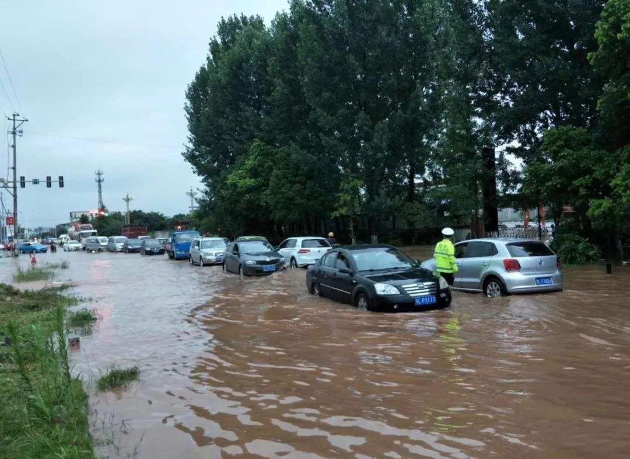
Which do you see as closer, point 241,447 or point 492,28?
point 241,447

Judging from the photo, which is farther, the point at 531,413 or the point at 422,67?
the point at 422,67

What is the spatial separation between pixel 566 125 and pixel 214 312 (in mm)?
15283

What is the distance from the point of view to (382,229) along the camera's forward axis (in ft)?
125

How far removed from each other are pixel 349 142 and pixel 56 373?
2678 cm

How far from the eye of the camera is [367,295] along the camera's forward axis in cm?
1064

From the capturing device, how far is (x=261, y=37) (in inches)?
1598

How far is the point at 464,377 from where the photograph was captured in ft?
20.2

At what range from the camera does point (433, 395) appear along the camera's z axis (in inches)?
219

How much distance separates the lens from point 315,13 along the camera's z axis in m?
32.8

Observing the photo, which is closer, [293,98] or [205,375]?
[205,375]

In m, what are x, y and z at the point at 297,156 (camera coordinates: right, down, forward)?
(-1.10, -4.48, 33.34)

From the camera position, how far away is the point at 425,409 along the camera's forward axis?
16.9 feet

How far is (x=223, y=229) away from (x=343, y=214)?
19.3 m

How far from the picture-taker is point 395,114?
98.8ft

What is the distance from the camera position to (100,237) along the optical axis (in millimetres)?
61375

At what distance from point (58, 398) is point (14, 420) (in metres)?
0.58

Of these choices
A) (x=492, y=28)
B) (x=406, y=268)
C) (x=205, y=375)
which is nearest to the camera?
(x=205, y=375)

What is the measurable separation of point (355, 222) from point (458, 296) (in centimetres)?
2796

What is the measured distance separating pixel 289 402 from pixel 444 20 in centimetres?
2616

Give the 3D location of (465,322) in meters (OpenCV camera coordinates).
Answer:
(2.65, 1.62, 9.48)

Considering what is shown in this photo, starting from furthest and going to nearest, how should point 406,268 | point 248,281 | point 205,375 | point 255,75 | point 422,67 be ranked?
point 255,75
point 422,67
point 248,281
point 406,268
point 205,375

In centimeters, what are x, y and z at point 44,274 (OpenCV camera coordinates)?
(-1250, 209, 2497)
